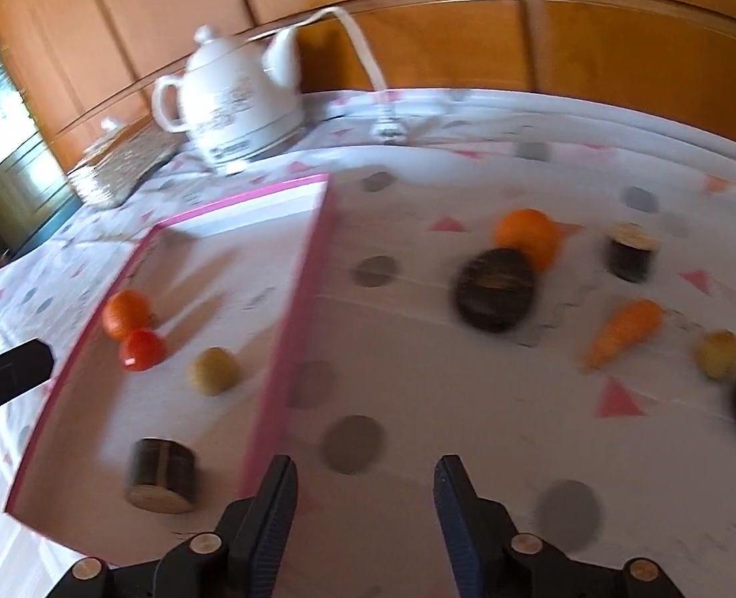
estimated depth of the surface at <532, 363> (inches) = 7.6
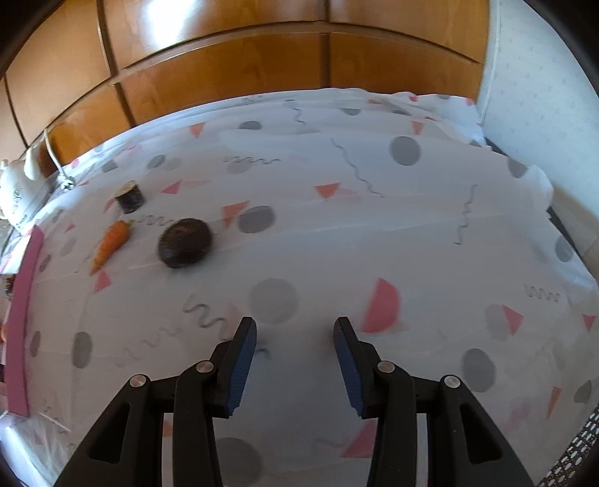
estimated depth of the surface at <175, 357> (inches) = 4.7
